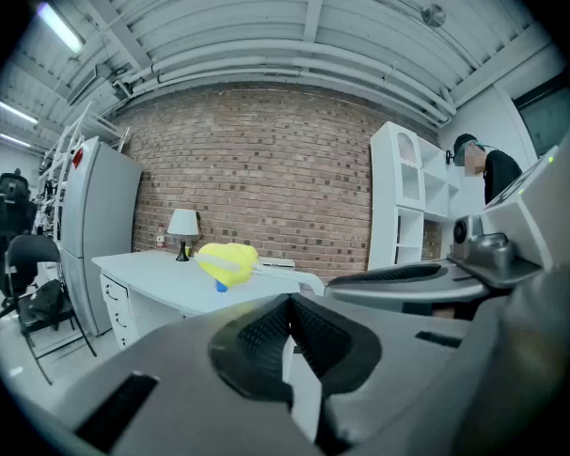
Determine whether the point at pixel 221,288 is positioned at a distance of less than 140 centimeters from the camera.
yes

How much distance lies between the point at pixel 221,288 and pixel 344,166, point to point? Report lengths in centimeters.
Around 120.6 centimeters.

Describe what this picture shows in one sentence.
A fisheye view past a gripper's dark jaws shows a room with a brick wall, a white desk holding a lamp and a yellow object, a refrigerator, white shelving and a person at the right.

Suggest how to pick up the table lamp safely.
Grip its dark base, not the shade.

